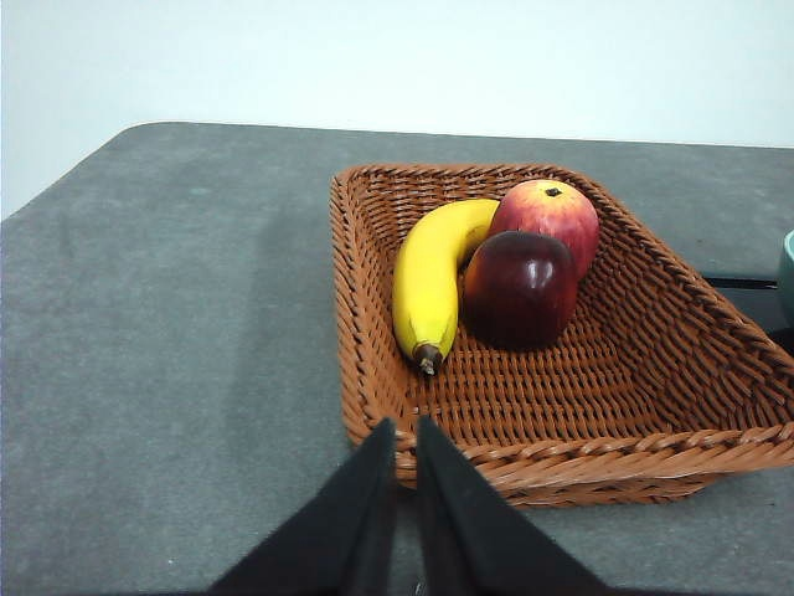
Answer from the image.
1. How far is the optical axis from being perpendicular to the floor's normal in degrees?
33
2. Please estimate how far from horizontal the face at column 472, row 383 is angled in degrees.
1
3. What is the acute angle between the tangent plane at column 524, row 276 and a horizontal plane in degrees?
51
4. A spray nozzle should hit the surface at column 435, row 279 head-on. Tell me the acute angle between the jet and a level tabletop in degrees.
78
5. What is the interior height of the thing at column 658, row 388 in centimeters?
5.2
